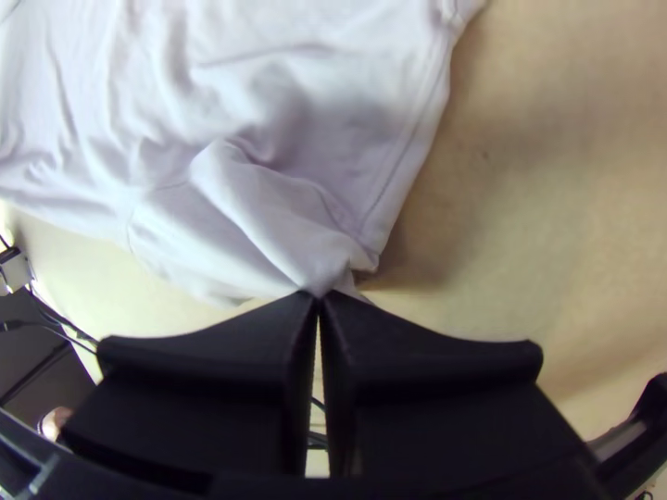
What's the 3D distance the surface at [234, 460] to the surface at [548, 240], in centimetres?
Roughly 18.7 cm in a straight line.
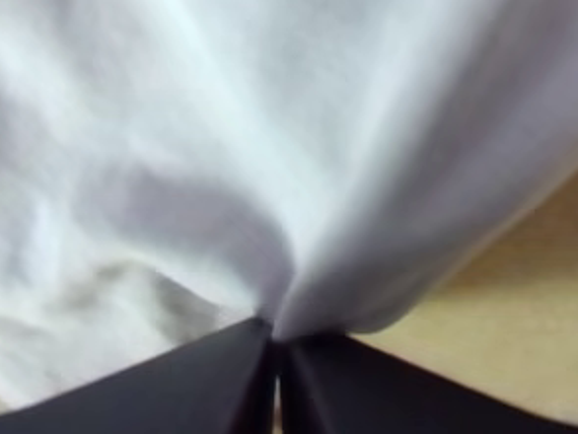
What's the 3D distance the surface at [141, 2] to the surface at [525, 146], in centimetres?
Roughly 5.5 cm in a straight line.
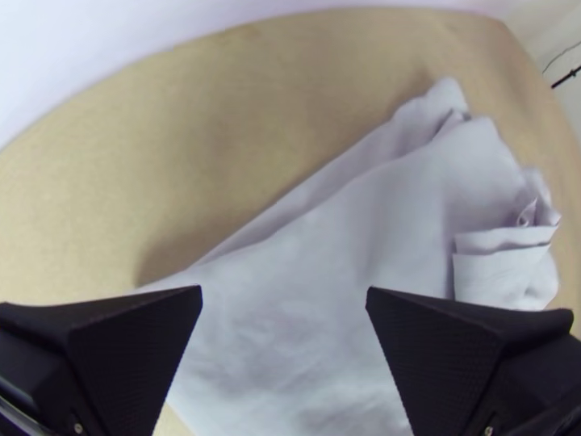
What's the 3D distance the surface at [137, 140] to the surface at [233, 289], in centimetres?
Roughly 12.0 cm in a straight line.
